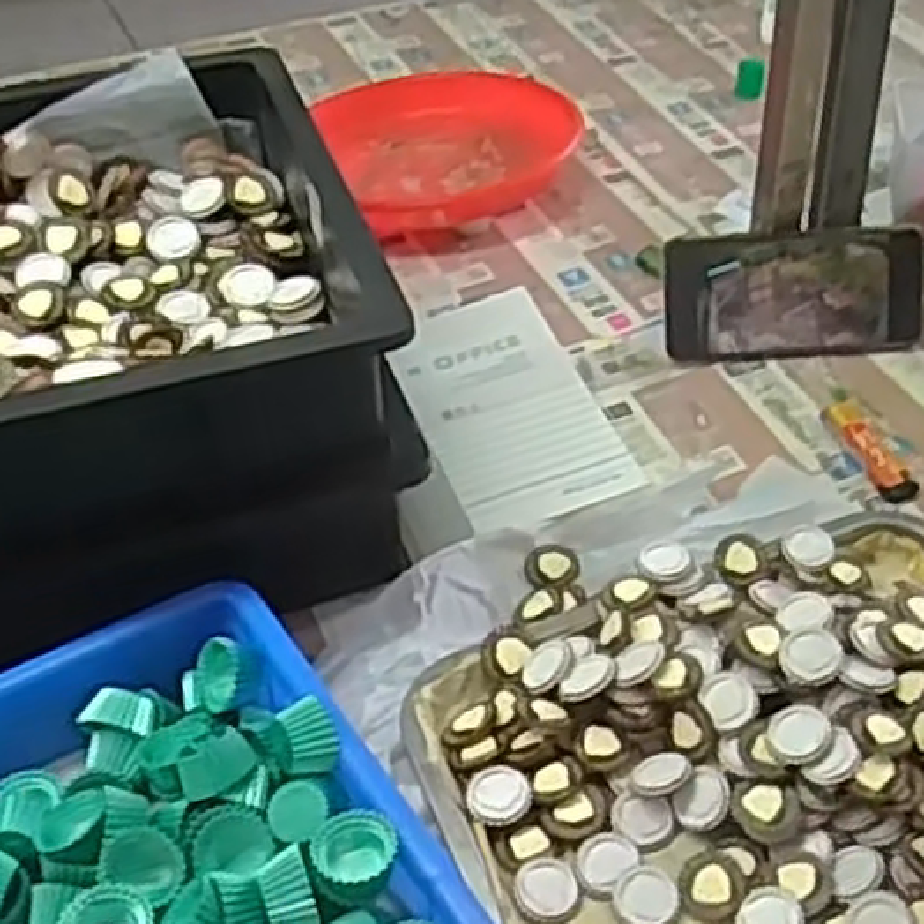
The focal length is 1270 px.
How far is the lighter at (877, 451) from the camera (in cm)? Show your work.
Opposite edges: (834, 400), (908, 502)
Actual size ≈ 7.3 cm
Apparent size = √((908 − 834)² + (502 − 400)²) = 126 px
Distance from the camera = focal length × actual size ÷ apparent size = 1270 × 7.3 ÷ 126 = 73.6 cm
